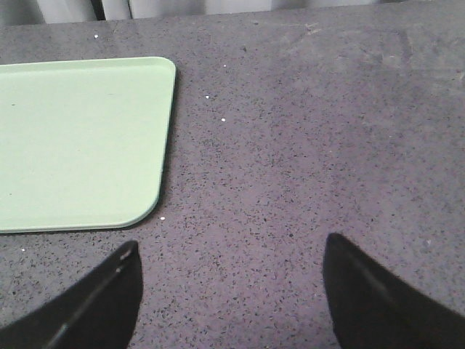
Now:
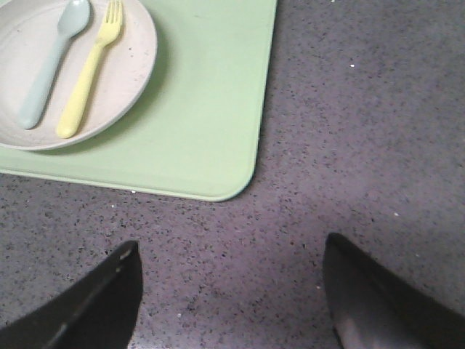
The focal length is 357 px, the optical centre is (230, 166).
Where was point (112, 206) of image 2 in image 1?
[25, 248]
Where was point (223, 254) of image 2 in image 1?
hidden
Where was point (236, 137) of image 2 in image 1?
[144, 174]
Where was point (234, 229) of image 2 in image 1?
[143, 249]
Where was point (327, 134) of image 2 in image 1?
[222, 162]
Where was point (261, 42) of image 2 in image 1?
[165, 106]
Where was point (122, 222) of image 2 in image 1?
[34, 261]
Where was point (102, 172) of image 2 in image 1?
[17, 220]
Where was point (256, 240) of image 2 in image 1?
[164, 254]
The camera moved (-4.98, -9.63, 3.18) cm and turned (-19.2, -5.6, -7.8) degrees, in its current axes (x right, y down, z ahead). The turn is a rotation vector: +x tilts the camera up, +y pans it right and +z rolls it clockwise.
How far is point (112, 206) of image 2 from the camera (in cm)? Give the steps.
Match in image 1: (25, 248)
Lens distortion: small
With the camera's turn undone = (25, 248) rotated by (19.2, 5.6, 7.8) degrees = (70, 101)
Disparity in y = 101 - 206 = -105 px
Pixels from centre = 101 - 166 = -65 px
Depth = (focal length · move down - pixels from centre · move ahead) / disparity = (357 · (-9.63) - (-65) · 3.18) / (-105) = (-3437.91 - (-206.7)) / (-105) = -3231.21 / (-105) = 30.8 cm
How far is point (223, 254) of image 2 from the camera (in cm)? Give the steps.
Match in image 1: hidden, so can't triangulate
Depth ≈ 28.6 cm
